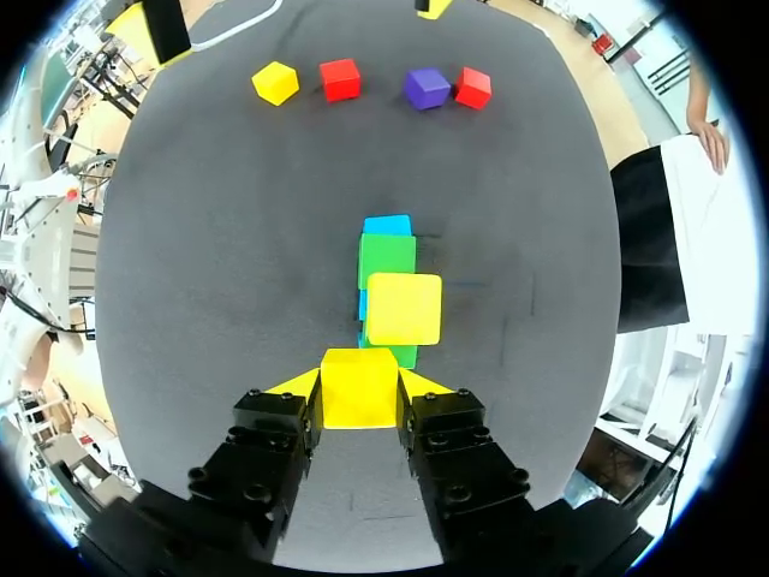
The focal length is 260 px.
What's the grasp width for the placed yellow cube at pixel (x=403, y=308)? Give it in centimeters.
Something like 3.1cm.
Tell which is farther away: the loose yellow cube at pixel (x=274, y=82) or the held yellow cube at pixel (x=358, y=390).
That would be the loose yellow cube.
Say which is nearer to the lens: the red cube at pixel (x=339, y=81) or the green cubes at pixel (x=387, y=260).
It looks like the green cubes is nearer.
